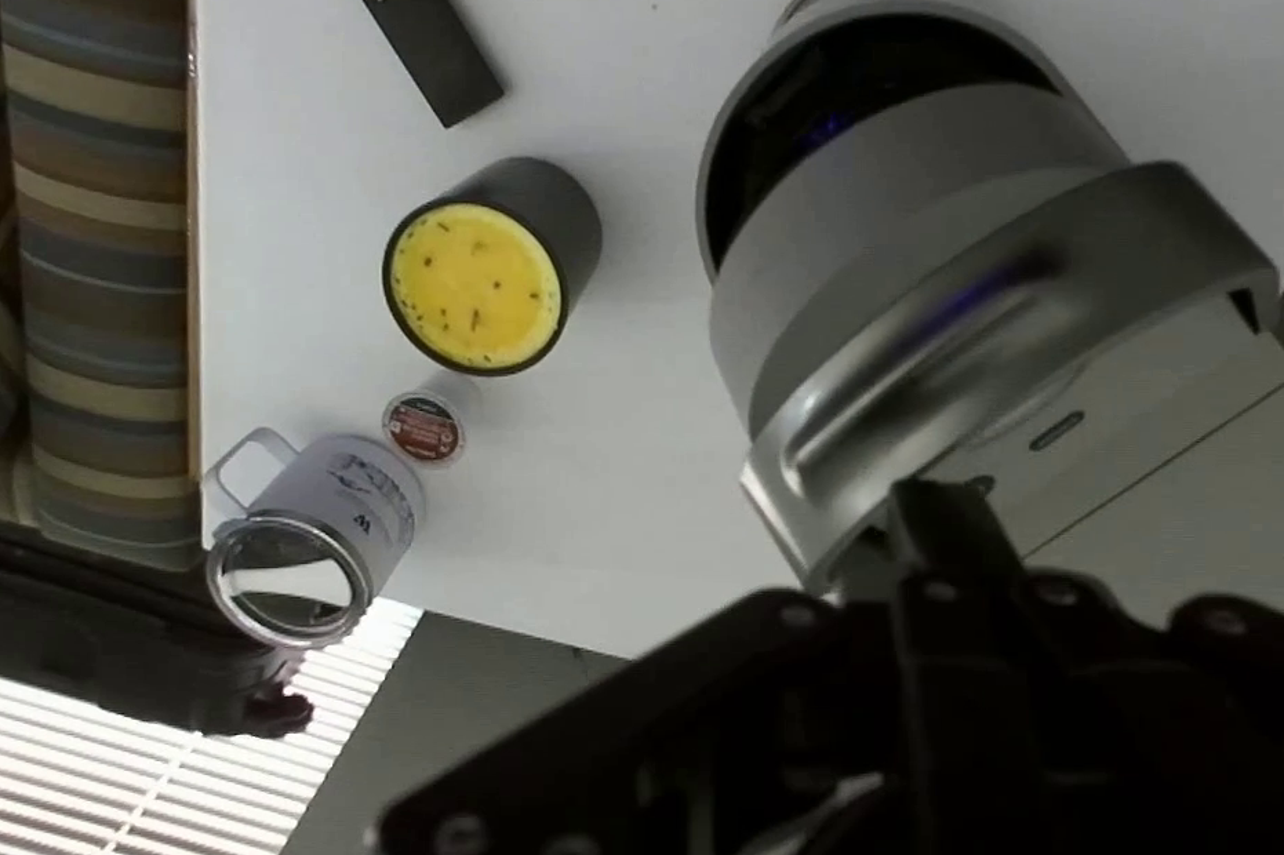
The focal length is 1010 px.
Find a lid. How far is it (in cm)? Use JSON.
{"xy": [288, 588], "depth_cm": 56.4}
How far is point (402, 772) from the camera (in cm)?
102.1
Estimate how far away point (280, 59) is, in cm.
53.7
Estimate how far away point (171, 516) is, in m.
0.74
